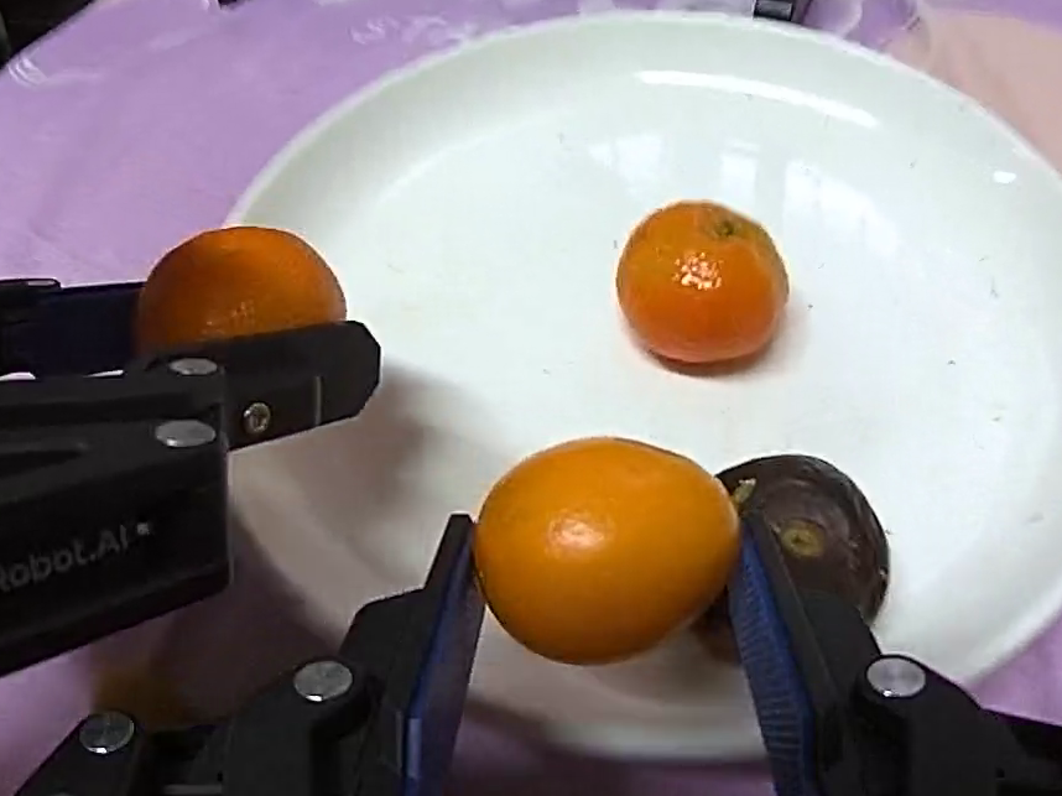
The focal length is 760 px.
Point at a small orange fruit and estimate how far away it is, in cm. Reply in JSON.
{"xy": [605, 542], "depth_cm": 9.7}
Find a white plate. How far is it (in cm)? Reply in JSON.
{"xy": [956, 353], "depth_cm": 19.9}
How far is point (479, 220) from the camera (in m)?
0.239
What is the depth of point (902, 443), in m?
0.181
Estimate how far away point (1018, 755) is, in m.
0.065
